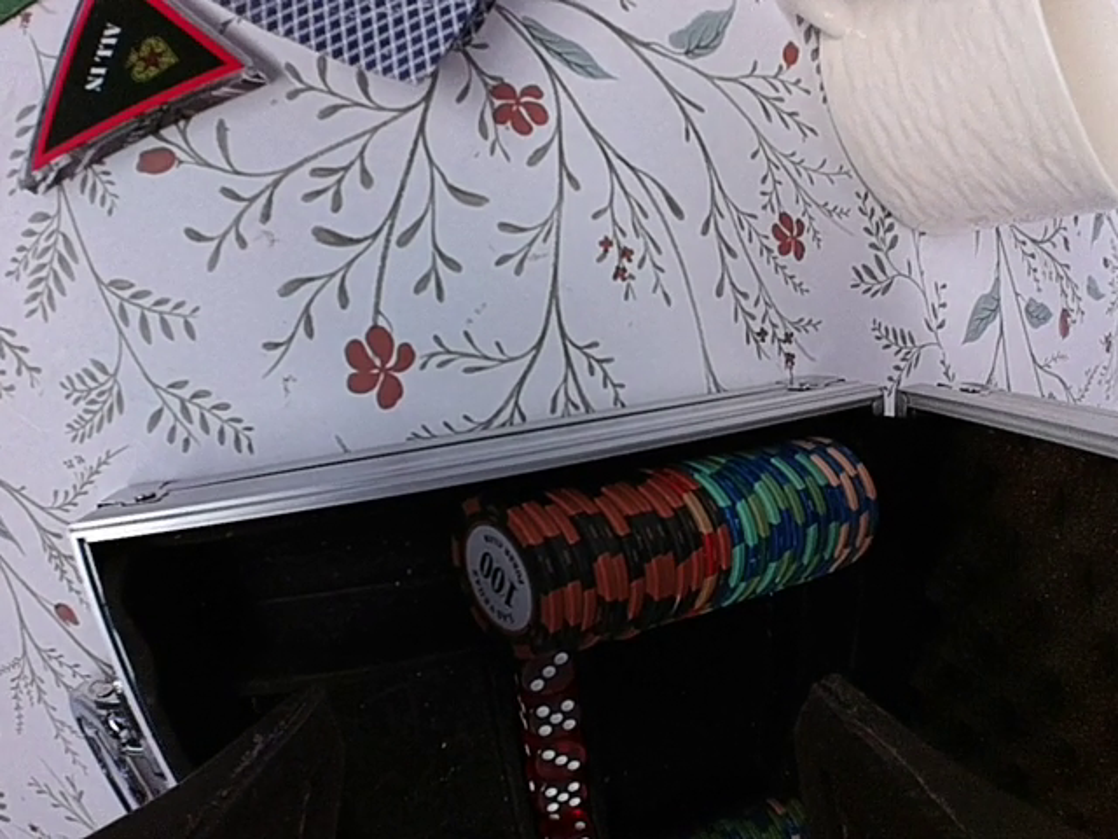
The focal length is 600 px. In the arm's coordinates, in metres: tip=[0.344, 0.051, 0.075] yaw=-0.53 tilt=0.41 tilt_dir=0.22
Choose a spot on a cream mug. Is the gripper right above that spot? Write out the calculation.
Cream mug: at (975, 105)
Spot straight below the gripper: (522, 634)
Error right in the image: about 0.119 m
Error up in the image: about 0.127 m
Image right, in the arm's axes = (cos(yaw), sin(yaw)) = (cos(-0.53), sin(-0.53)) = (0.863, -0.506)
Image up, in the arm's axes = (-sin(yaw), cos(yaw)) = (0.506, 0.863)
Move = error right * image right + error up * image up = 0.119 * (0.863, -0.506) + 0.127 * (0.506, 0.863) = (0.167, 0.049) m
Target = tip + move = (0.344, 0.051) + (0.167, 0.049) = (0.511, 0.100) m
Length of the move = sqrt(0.167^2 + 0.049^2) = 0.174 m
Lined up (within 0.02 m)? 0.174 >= 0.02, so no
